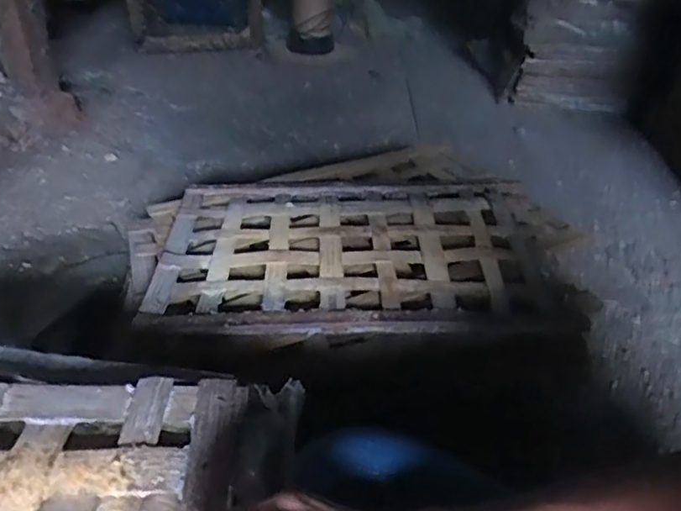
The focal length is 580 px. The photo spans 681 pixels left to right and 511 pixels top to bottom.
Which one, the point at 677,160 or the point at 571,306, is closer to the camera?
the point at 571,306

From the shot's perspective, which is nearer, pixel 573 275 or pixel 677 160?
pixel 573 275

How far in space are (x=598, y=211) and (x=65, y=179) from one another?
3.387 feet

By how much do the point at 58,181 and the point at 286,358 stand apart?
2.332ft

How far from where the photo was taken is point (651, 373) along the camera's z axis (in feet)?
2.490

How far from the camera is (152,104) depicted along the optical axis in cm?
144.8

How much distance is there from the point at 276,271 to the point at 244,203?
0.185 meters

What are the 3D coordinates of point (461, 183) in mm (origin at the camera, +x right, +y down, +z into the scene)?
(192, -114, 902)

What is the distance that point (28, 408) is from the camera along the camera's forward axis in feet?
1.371

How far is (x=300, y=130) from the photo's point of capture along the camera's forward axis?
1320 millimetres

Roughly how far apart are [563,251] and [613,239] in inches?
12.47

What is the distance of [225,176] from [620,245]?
784 mm

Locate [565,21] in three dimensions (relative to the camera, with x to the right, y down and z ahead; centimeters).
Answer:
(62.1, -64.5, 155.5)

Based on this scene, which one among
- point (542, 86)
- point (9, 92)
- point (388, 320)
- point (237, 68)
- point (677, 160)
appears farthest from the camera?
point (237, 68)

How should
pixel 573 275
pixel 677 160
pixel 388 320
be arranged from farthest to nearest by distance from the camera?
1. pixel 677 160
2. pixel 573 275
3. pixel 388 320

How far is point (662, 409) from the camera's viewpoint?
70.2 centimetres

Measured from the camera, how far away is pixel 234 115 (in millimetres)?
1474

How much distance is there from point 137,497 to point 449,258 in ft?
1.569

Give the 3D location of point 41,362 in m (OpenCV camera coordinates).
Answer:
(-0.242, 0.087, 0.482)

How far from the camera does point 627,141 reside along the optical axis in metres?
1.224

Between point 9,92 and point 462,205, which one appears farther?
point 9,92

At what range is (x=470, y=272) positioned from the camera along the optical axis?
0.715 m

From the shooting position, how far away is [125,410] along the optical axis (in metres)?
0.422
